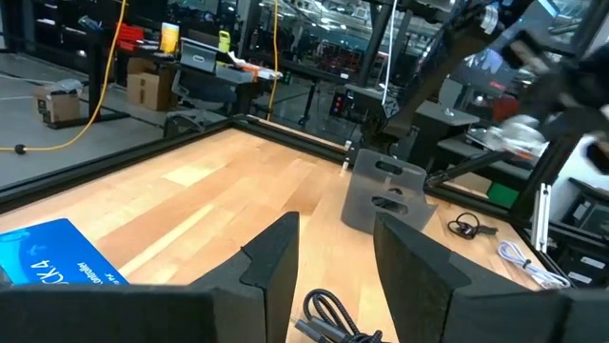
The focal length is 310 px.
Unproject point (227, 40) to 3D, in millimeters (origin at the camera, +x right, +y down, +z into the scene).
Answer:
(-542, -911, 2093)

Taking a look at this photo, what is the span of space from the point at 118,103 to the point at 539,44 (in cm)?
321.9

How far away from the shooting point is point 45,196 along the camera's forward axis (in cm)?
35.0

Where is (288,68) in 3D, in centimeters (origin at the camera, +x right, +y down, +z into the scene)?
(-19.8, -113.0, 328.6)

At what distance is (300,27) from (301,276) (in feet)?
10.891

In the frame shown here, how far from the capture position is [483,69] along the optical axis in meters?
1.096

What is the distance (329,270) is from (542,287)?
0.361m

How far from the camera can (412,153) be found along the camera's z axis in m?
1.087

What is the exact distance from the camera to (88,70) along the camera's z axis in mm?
2171

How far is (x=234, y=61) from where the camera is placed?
199.5 centimetres

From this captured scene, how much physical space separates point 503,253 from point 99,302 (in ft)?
2.081

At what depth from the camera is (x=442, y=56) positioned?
535 mm

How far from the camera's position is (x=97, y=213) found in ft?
1.143

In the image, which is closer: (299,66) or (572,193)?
(572,193)

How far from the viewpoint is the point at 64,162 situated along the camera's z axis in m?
1.807

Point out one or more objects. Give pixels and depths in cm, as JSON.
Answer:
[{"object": "blue package", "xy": [48, 262], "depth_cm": 20.0}, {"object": "tray", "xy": [386, 194], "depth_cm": 46.3}]

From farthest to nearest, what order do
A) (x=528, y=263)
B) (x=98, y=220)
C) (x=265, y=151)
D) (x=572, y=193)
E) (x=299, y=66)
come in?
1. (x=299, y=66)
2. (x=572, y=193)
3. (x=265, y=151)
4. (x=528, y=263)
5. (x=98, y=220)
